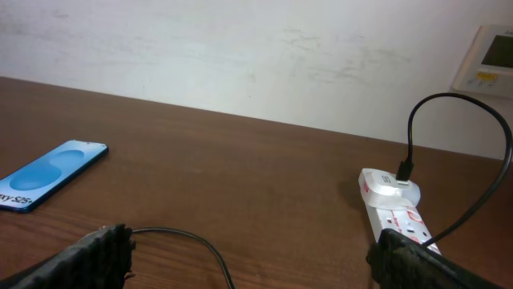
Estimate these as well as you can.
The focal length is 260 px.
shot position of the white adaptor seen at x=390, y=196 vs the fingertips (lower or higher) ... higher
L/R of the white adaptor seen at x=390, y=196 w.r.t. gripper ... right
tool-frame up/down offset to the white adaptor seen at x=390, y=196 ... down: 5.2 inches
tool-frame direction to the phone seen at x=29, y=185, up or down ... down
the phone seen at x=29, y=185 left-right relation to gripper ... left
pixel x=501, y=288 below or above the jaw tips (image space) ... below
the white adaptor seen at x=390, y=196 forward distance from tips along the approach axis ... 8.2 inches
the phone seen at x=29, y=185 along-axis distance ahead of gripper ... 8.2 inches
